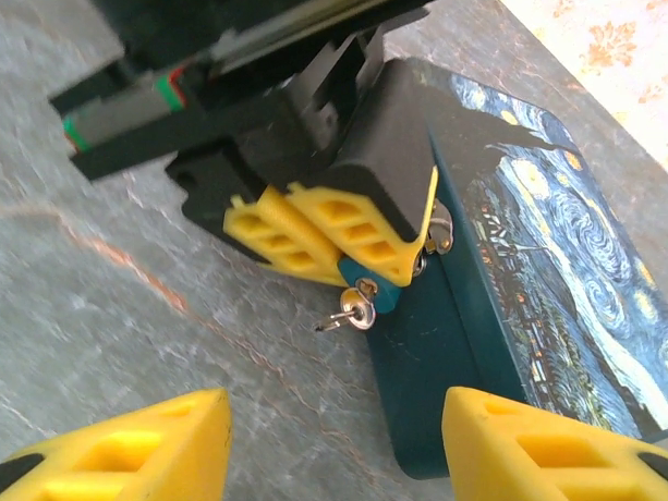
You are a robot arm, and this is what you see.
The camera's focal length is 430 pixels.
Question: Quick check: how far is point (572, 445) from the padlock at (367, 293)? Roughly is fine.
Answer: About 3 in, straight-line.

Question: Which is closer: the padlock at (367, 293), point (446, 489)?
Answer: The nearer one is the padlock at (367, 293).

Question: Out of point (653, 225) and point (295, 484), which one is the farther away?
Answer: Point (653, 225) is the more distant one.

